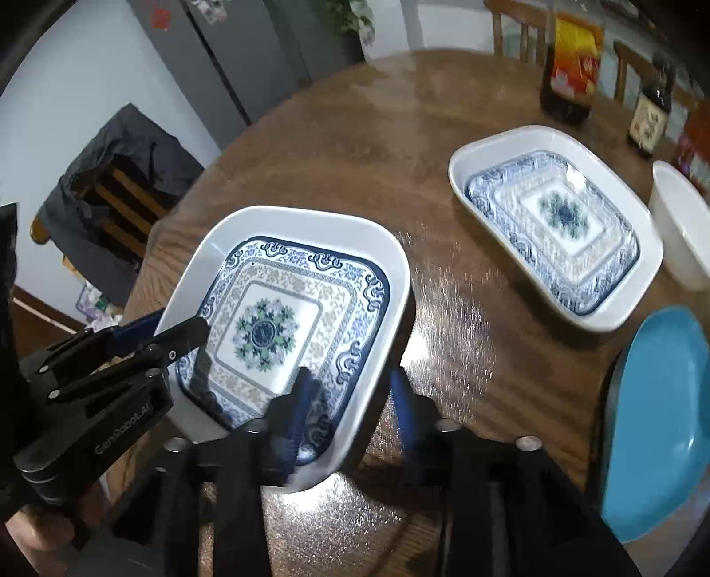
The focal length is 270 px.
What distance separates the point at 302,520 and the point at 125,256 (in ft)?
2.647

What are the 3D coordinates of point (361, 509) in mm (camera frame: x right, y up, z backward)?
(4, -103, -109)

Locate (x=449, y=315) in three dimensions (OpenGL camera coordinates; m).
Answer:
(0.052, -0.006, -0.141)

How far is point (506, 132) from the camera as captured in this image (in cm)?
19.2

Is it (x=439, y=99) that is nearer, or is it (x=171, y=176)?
(x=439, y=99)

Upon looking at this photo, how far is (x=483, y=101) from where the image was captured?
22.1 centimetres

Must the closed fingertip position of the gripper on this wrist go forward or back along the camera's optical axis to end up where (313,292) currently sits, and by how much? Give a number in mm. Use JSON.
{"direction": "forward", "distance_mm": 22}

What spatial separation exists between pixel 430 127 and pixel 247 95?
1.172 metres

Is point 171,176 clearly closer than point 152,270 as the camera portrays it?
No

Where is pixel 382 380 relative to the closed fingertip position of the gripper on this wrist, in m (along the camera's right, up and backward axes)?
(0.014, -0.002, -0.006)

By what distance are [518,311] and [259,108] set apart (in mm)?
1327

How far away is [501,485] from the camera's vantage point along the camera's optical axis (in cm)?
5.9

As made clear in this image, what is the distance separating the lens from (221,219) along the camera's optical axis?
0.216 metres

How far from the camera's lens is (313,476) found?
110mm

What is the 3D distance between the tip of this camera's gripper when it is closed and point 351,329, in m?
0.026

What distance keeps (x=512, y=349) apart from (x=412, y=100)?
278 millimetres

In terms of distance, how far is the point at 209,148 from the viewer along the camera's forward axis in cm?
134.8

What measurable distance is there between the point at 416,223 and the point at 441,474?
14.5cm

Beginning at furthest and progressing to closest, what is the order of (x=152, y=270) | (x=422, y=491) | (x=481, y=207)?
1. (x=152, y=270)
2. (x=481, y=207)
3. (x=422, y=491)

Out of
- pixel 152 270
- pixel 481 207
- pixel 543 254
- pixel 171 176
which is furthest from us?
pixel 171 176

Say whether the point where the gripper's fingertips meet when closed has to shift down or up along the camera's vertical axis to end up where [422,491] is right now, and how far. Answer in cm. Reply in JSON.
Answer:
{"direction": "down", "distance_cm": 5.4}

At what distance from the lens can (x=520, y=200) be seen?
6.12 inches

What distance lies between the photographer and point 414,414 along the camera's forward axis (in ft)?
0.291

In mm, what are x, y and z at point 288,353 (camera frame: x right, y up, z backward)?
(-34, -26, -142)

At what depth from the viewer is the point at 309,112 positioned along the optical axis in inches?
10.63

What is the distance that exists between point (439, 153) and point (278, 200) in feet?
0.455

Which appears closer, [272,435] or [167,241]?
[272,435]
